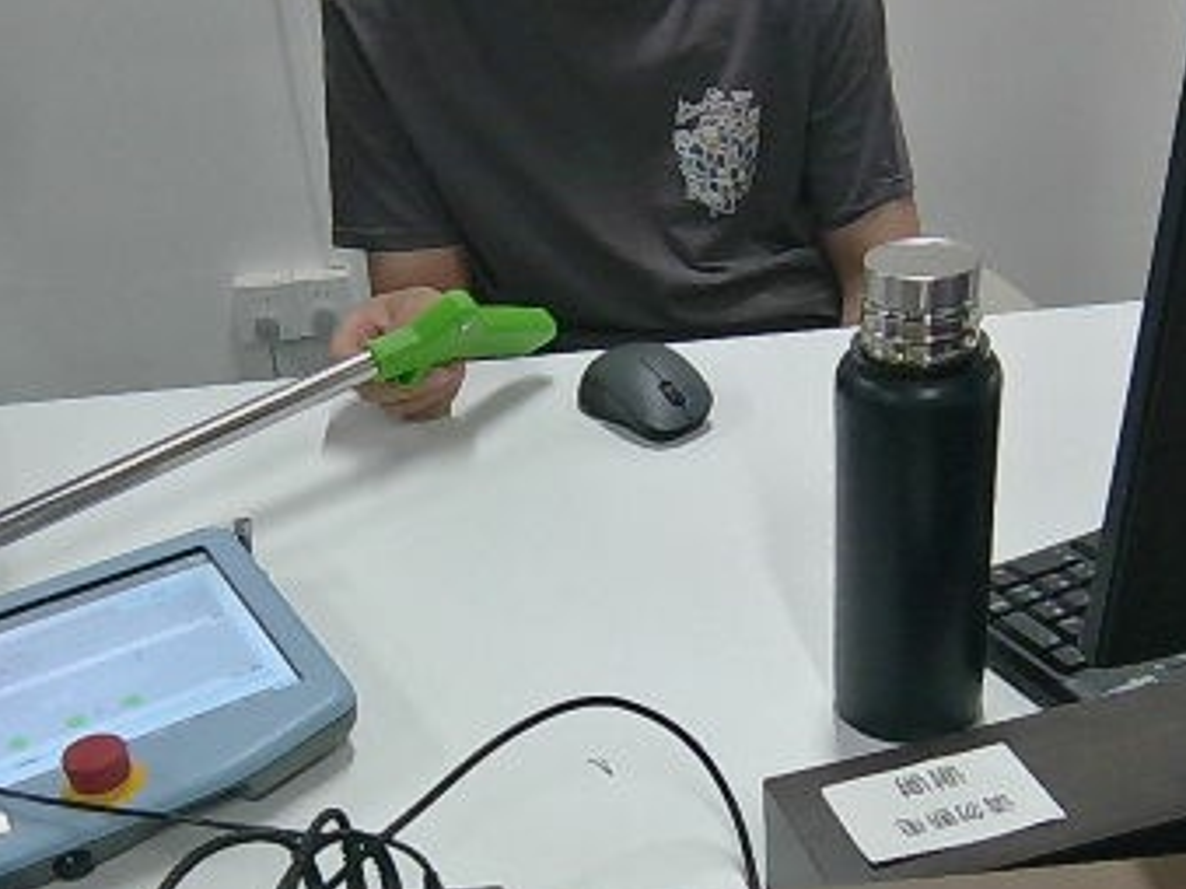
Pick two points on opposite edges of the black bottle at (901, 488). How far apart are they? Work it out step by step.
Real span: about 6.5 cm
Endpoints: (836, 488), (990, 490)
Span in the image = sqrt((990 - 836)^2 + (490 - 488)^2) = 154 px
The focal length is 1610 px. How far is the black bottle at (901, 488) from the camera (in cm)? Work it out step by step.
Distance from the camera = focal length * real span / span in the image = 1610 * 6.5 / 154 = 68.0 cm
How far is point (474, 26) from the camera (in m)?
1.278
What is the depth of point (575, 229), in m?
1.337
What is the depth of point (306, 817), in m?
0.744
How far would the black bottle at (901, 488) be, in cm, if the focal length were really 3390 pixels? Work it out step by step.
Distance from the camera = focal length * real span / span in the image = 3390 * 6.5 / 154 = 143.1 cm
